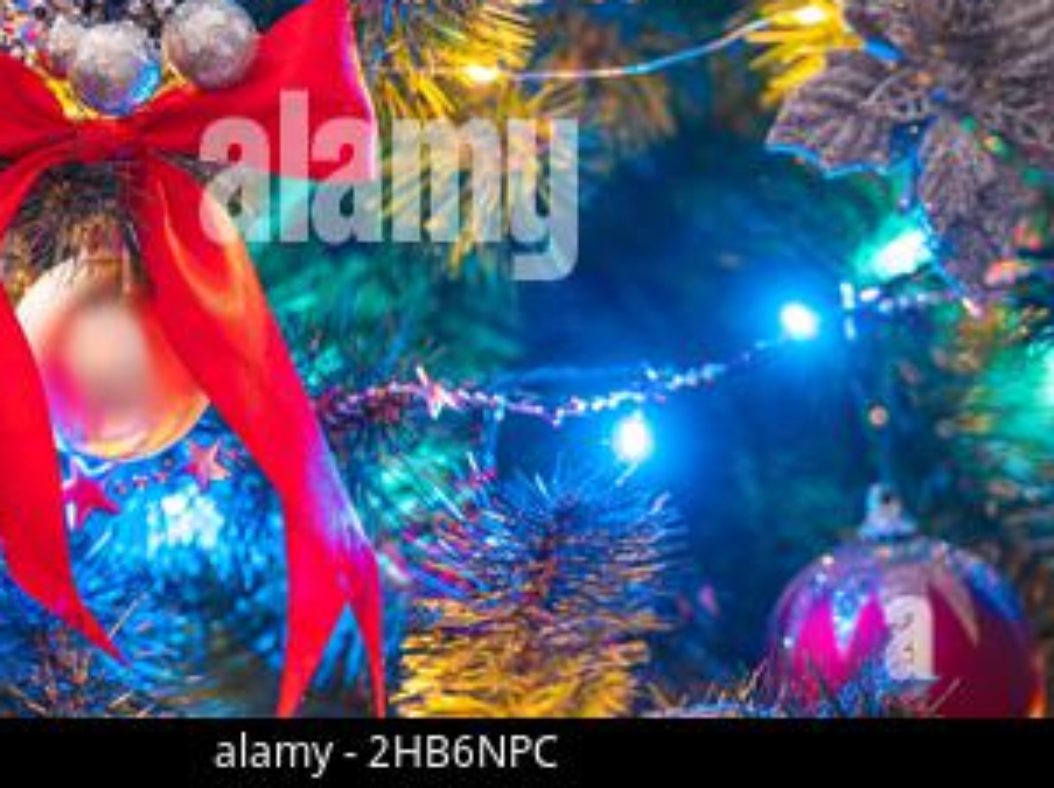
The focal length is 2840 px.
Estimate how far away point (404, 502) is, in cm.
82.5
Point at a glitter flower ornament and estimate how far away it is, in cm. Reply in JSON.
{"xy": [957, 82], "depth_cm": 83.1}
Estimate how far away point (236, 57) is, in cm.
72.0
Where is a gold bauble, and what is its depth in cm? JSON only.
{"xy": [106, 362], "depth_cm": 73.3}
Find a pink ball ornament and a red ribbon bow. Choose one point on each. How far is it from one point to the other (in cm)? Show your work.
Pink ball ornament: pixel (908, 625), depth ≈ 82.6 cm
Red ribbon bow: pixel (183, 288), depth ≈ 72.5 cm
Offset in the image plane ≈ 22.7 cm
Depth offset = 82.6 − 72.5 = 10.1 cm
Distance = √(offset in the image plane² + depth offset²) = √(22.7² + 10.1²) = 24.8 cm
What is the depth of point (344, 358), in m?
0.809
